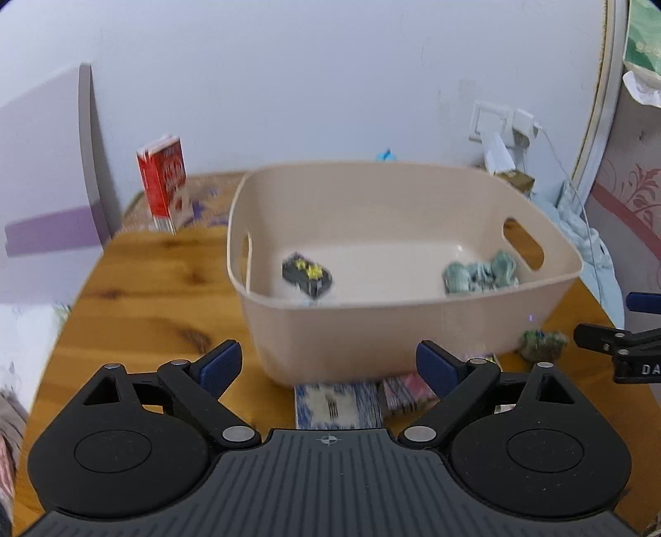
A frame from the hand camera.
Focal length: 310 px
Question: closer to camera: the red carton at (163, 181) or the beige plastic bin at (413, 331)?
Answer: The beige plastic bin, I think.

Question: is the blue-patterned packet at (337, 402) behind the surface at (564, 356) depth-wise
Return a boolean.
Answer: false

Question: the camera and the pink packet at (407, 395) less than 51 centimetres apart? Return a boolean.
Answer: true

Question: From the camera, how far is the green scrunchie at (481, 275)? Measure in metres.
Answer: It's roughly 0.319 metres from the lens.

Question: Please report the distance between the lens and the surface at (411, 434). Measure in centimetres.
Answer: It's roughly 6.0 centimetres from the lens.

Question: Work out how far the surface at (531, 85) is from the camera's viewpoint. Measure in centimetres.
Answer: 49.3 centimetres from the camera.

